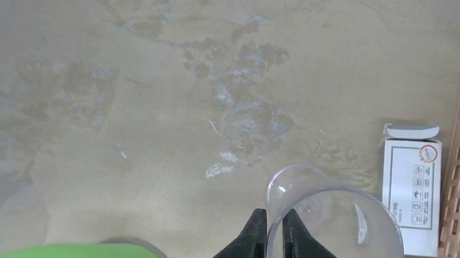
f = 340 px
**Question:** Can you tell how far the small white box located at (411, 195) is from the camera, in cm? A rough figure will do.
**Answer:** About 32 centimeters.

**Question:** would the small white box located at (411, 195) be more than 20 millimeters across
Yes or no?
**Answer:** Yes.

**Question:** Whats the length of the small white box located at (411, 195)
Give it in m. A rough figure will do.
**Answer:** About 0.11 meters.

